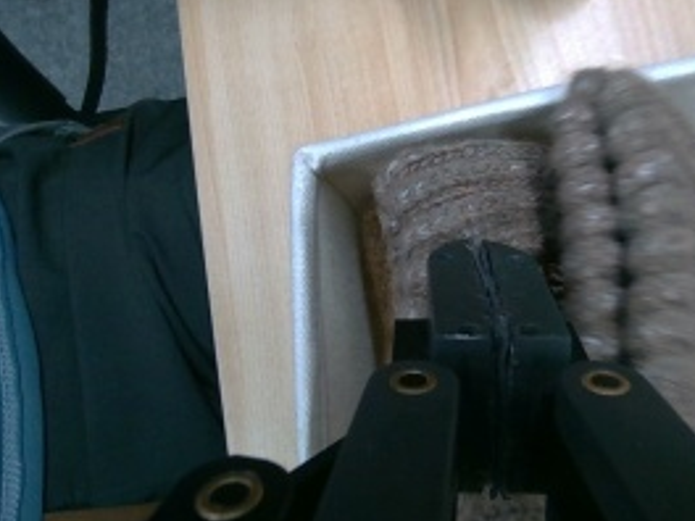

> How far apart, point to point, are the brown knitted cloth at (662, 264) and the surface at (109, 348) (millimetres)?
276 millimetres
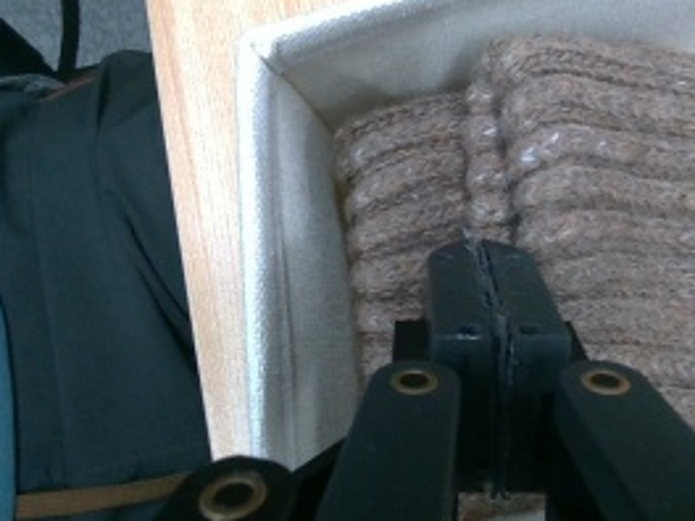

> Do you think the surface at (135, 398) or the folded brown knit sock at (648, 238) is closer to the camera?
the folded brown knit sock at (648, 238)
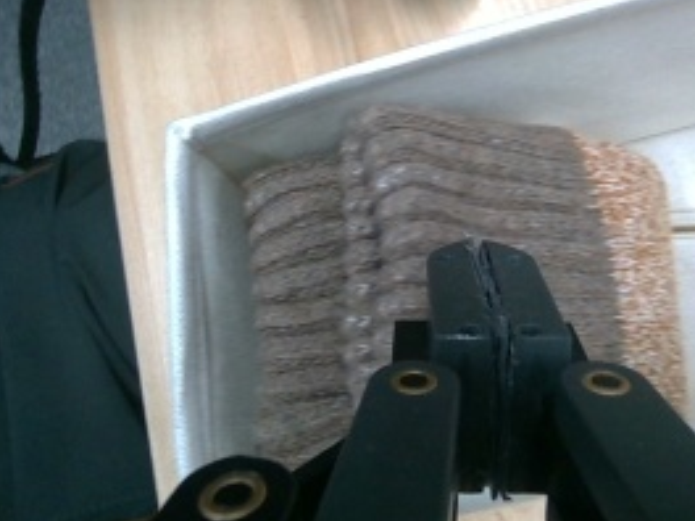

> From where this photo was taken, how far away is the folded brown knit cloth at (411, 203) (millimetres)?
133 millimetres
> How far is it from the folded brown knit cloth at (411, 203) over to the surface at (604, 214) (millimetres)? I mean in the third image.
58 millimetres
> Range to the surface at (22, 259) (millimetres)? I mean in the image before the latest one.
291 millimetres
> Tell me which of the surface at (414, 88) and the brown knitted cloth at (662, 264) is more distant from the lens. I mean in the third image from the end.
the surface at (414, 88)
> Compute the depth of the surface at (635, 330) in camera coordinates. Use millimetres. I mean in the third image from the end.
96 millimetres
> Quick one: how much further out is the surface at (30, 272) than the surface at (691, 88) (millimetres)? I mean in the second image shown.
185 millimetres
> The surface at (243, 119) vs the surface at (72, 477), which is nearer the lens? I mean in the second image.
the surface at (243, 119)
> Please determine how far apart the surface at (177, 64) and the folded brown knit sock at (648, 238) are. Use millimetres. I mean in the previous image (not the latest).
182 millimetres
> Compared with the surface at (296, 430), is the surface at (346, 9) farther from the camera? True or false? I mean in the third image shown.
true
